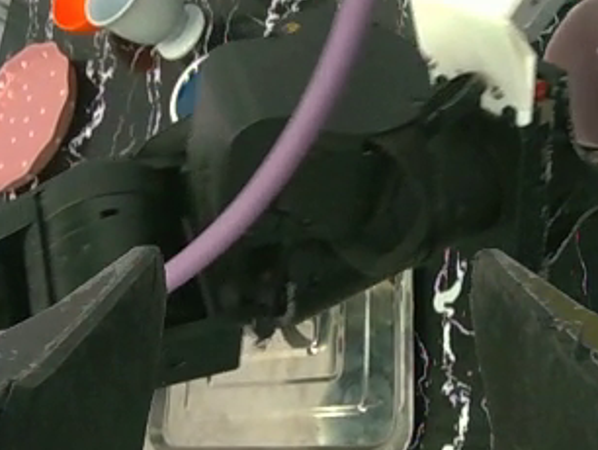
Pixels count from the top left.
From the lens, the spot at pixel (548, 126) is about 12 in away.
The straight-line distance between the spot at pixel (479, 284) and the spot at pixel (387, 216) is 5 in.
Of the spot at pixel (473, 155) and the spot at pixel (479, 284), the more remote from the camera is the spot at pixel (473, 155).
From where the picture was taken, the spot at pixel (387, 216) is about 10 in away.
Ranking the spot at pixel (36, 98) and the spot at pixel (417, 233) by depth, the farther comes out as the spot at pixel (36, 98).
